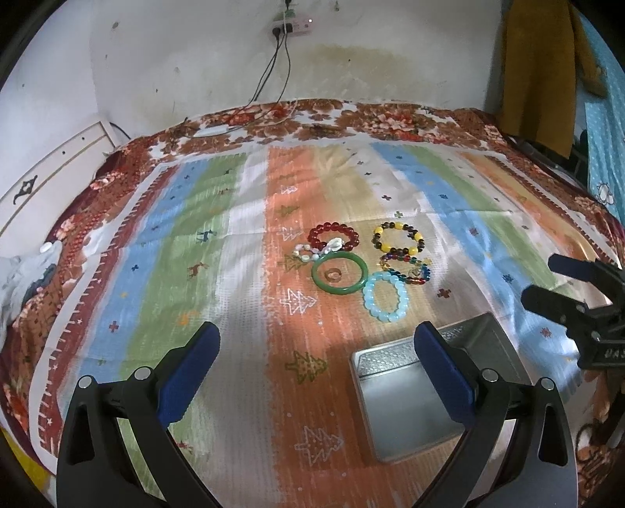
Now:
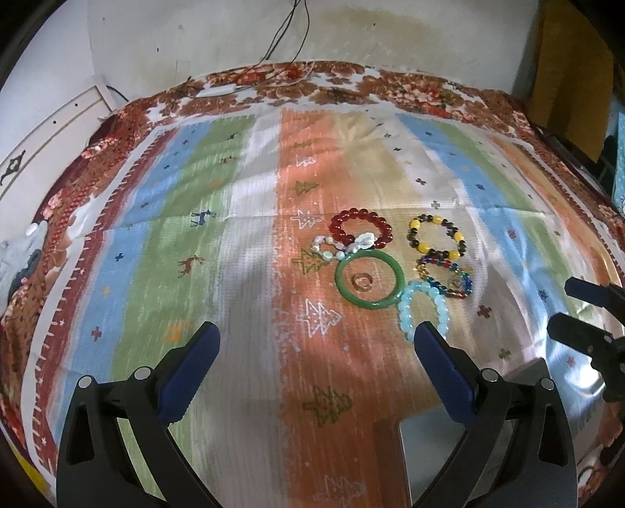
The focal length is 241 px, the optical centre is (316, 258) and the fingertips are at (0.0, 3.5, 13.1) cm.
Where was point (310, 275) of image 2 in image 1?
[291, 272]
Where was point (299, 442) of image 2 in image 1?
[282, 395]
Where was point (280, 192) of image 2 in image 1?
[268, 214]
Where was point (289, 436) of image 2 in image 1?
[273, 390]
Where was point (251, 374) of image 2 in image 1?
[244, 344]
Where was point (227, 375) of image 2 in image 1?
[225, 346]
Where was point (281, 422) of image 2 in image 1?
[266, 378]
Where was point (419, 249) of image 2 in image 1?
[382, 248]
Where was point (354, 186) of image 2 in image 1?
[328, 206]
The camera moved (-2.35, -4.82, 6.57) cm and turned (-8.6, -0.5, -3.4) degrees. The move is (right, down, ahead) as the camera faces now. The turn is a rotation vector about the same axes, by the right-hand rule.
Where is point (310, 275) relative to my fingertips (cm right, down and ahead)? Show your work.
Match in image 1: (291, 272)
Lens distortion: small
With the camera's turn undone = (291, 272) rotated by (8.6, 0.5, 3.4) degrees = (293, 234)
Disparity in y = 234 - 275 = -41 px
Pixels from centre = 234 - 258 = -24 px
Depth = (focal length × move down - pixels from centre × move ahead) / disparity = (241 × (-4.82) - (-24) × 6.57) / (-41) = (-1161.62 - (-157.68)) / (-41) = -1003.94 / (-41) = 24.5 cm
Right of the camera = (x - centre x) × depth / focal length = (310 - 316) × 24.5 / 241 = -0.6 cm
Down from the camera = (y - centre y) × depth / focal length = (275 - 258) × 24.5 / 241 = 1.7 cm
From the fingertips = (right, down, depth) - fingertips = (-0.6, 1.7, 24.5) - (0.0, 3.5, 13.1) = (-0.6, -1.8, 11.4) cm
Between the fingers? no
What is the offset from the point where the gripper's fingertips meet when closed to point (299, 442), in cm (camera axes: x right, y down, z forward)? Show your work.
Match in image 1: (282, 395)
Lens distortion: too large to triangulate
Estimated depth ≈ 14.8 cm
Right of the camera ≈ -1.4 cm
Down from the camera ≈ 14.5 cm
From the fingertips = (right, down, depth) - fingertips = (-1.4, 14.5, 14.8) - (0.0, 3.5, 13.1) = (-1.4, 11.0, 1.7) cm
Between the fingers? no
